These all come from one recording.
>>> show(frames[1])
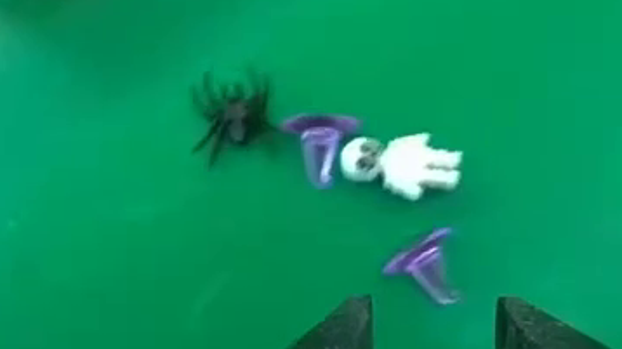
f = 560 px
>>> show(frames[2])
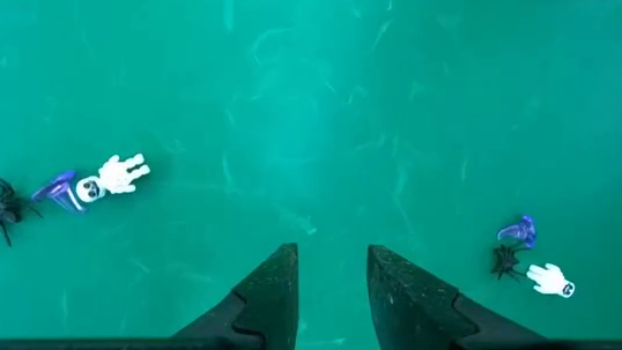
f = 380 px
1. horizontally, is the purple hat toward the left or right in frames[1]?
right
